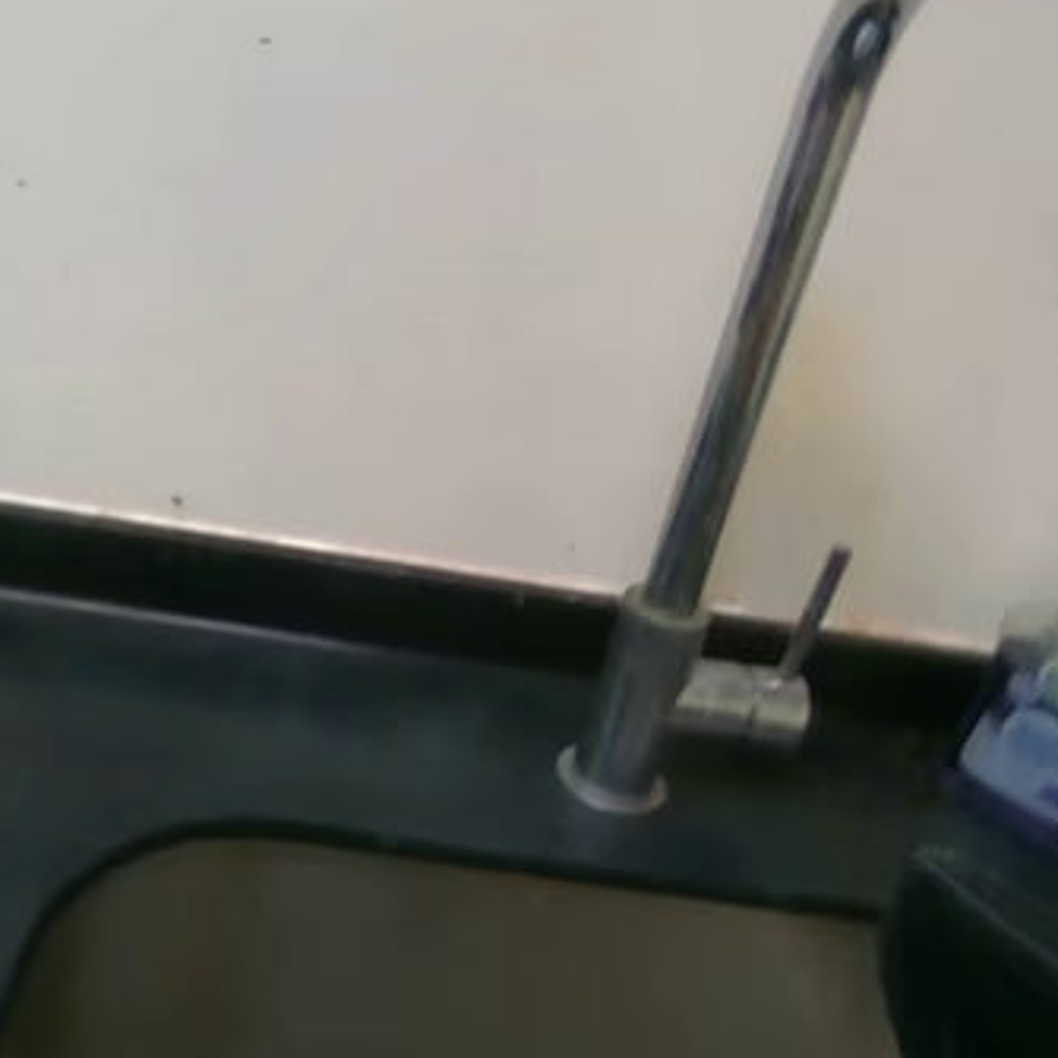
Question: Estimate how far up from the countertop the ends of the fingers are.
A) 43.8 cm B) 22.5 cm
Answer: B)

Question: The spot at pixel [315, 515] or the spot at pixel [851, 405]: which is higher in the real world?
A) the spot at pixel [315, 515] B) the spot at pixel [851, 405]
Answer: B)

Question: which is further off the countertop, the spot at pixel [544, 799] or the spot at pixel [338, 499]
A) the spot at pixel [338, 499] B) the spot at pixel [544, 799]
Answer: A)

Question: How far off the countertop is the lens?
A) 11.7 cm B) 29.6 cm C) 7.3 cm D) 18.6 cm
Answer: B)

